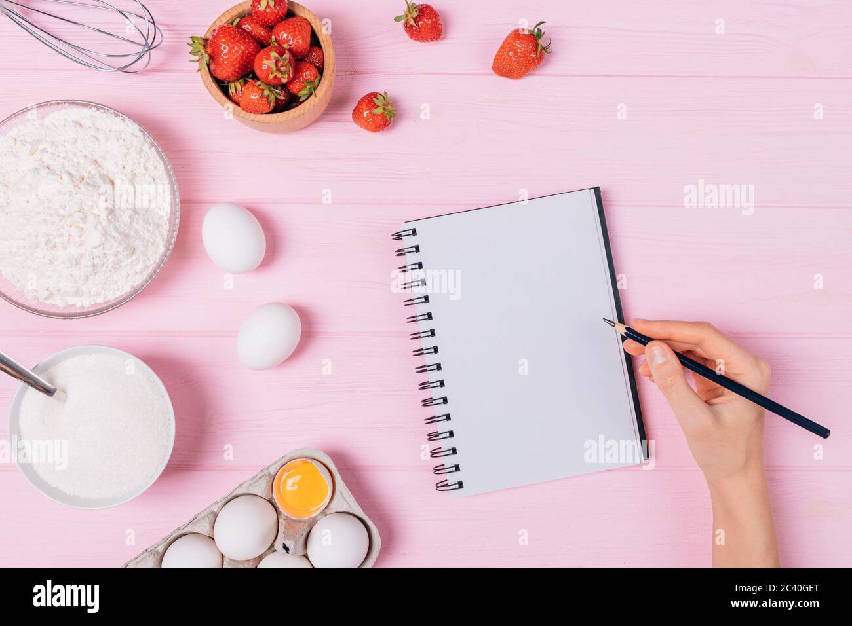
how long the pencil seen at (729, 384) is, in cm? 18.2
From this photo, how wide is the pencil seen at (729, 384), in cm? 0.7
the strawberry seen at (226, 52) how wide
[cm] 4.0
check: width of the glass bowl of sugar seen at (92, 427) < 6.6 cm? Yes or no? No.
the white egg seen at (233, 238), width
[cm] 4.4
